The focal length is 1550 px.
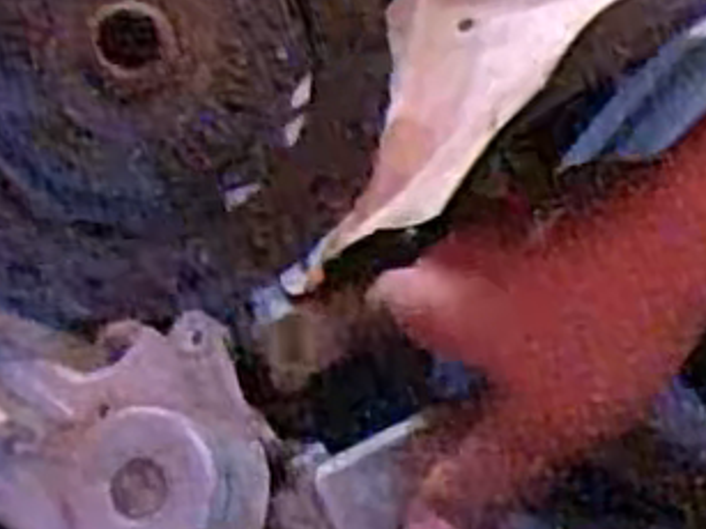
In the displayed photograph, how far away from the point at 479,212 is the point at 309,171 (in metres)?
0.148

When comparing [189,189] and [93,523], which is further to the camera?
[189,189]

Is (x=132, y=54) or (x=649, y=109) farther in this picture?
(x=132, y=54)

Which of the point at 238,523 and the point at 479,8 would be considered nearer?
the point at 238,523

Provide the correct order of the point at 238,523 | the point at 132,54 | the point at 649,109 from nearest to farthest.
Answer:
the point at 649,109, the point at 238,523, the point at 132,54

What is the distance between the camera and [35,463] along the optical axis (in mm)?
486

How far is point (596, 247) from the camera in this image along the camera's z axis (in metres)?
0.404

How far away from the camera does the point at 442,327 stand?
436mm

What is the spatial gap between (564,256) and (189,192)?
184mm

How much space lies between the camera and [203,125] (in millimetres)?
553

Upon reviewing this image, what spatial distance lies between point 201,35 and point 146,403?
0.142m

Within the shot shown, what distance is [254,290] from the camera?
554 millimetres

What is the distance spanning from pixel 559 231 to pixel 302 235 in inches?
6.53

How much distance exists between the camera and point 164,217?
55.1 cm

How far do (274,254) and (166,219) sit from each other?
1.56 inches

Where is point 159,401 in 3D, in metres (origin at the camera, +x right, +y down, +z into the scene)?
(-0.059, 0.042, 0.484)

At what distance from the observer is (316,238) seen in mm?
558

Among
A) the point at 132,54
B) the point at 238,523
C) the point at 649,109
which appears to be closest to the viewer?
the point at 649,109

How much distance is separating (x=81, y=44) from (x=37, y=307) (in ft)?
0.302

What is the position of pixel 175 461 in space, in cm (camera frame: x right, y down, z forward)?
(-5.2, 5.8, 46.3)

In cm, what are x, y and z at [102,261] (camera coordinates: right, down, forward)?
(-8.7, -0.1, 54.8)

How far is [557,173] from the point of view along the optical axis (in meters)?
0.407

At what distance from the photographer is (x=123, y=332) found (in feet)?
1.727
